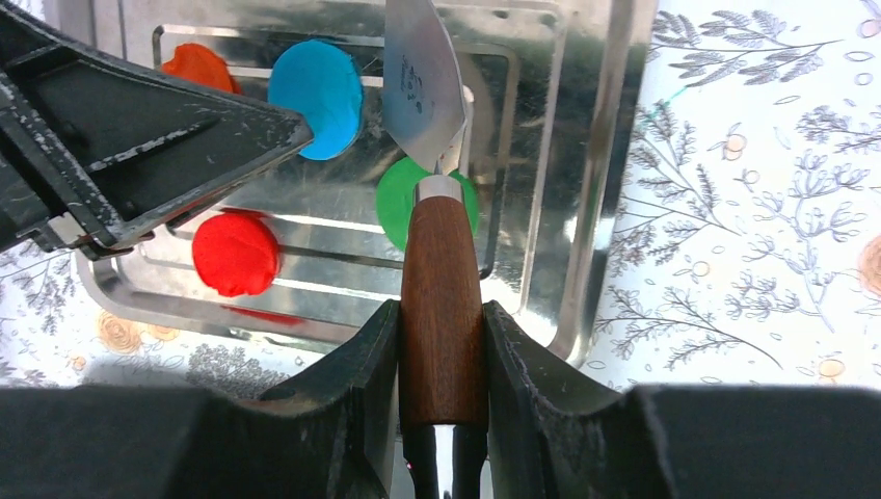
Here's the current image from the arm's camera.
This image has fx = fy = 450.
Question: From where this photo was taken, how far away is the brown wooden handle? In centimeters, please.
Answer: 11.5

Question: Can you tell me which is farther away, the blade or the ragged blue dough scrap?
Answer: ragged blue dough scrap

Question: the brown wooden handle broader than 4 centimetres
True or false?
Answer: False.

